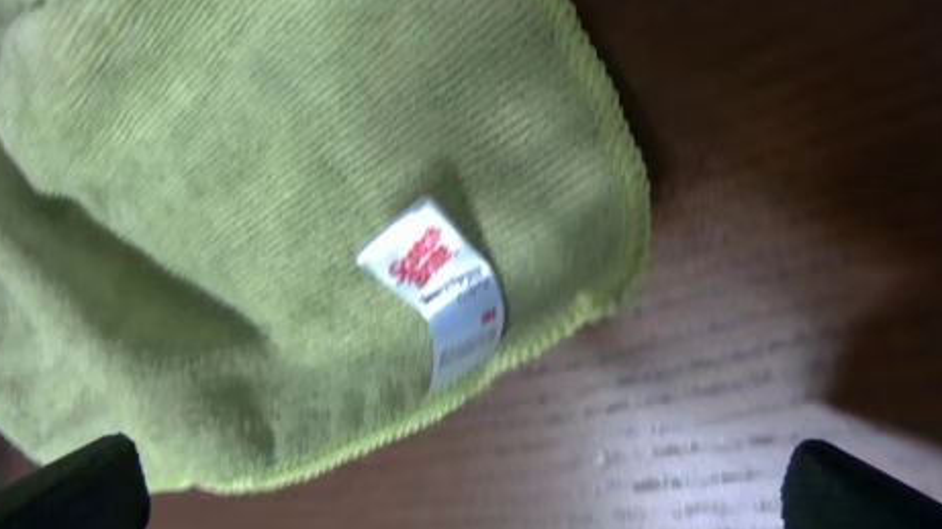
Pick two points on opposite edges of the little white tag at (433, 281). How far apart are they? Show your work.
Real size ≈ 3.2 cm
Edge pixels: (399, 219), (479, 362)
Apparent size = √((479 - 399)² + (362 - 219)²) = 164 px
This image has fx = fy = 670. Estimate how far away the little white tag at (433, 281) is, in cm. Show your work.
Distance = focal length · real size / apparent size = 670 · 3.2 / 164 = 13.1 cm
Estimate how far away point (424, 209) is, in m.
0.129
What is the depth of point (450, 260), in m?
0.130
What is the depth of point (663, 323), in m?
0.113
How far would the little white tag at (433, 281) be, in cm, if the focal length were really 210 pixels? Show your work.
Distance = focal length · real size / apparent size = 210 · 3.2 / 164 = 4.1 cm
